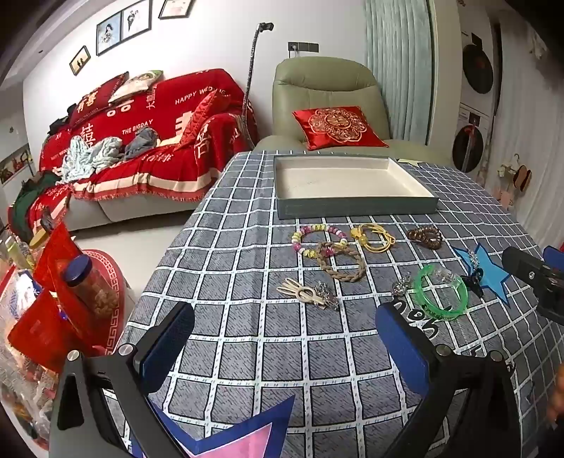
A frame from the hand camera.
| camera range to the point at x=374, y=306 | 202 millimetres. |
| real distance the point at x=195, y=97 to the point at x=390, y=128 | 1429 millimetres. |
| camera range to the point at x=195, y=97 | 1239 millimetres. |
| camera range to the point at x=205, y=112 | 934 millimetres. |
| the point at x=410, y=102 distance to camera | 999 millimetres. |
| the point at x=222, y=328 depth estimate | 193 millimetres. |
